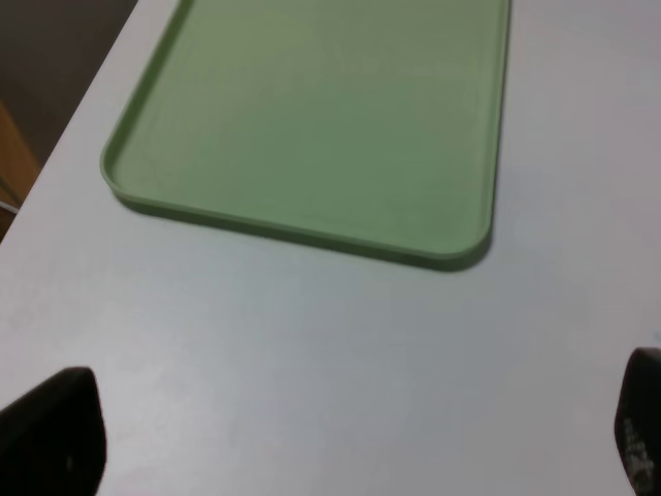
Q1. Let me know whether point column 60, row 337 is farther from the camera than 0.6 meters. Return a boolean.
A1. false

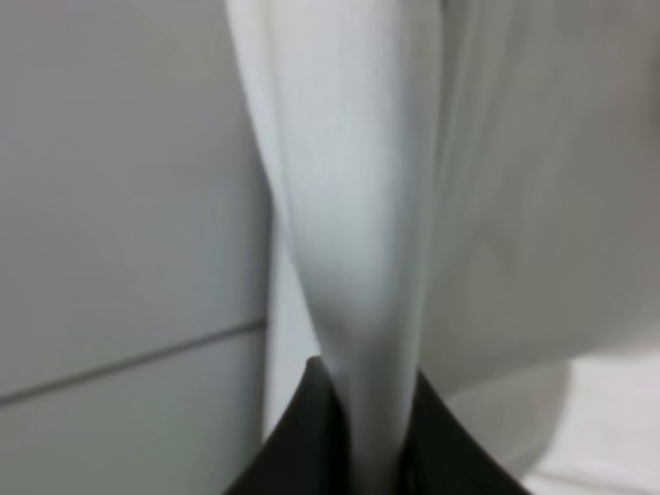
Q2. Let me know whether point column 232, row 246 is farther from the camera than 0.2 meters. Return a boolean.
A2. true

